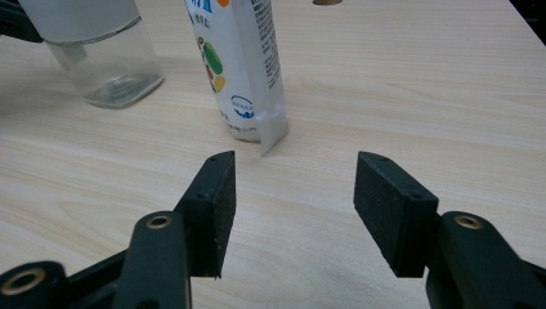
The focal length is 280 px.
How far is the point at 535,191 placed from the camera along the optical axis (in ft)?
0.525

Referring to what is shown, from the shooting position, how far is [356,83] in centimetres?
26.4

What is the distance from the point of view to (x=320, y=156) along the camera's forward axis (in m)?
0.197

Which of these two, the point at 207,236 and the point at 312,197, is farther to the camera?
the point at 312,197

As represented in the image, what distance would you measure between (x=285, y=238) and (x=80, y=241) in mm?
122

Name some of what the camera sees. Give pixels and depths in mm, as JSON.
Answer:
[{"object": "soft printed pouch", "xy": [237, 67], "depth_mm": 155}]

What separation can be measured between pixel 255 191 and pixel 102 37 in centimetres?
19.5

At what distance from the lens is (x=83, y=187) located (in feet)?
0.648

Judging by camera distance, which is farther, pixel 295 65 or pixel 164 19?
pixel 164 19

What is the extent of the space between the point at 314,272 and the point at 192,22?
0.154 metres

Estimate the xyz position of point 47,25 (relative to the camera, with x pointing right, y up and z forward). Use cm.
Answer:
(-18.3, 10.5, 22.6)

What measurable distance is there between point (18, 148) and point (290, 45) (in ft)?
0.953

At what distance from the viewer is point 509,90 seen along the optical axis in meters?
0.233

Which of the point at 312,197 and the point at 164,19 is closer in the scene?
the point at 312,197

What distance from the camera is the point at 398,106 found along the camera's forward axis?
9.12 inches

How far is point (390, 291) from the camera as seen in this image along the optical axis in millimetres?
129

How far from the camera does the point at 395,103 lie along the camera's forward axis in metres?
0.234

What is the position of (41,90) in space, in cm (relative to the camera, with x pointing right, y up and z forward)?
(-26.5, 7.3, 31.9)
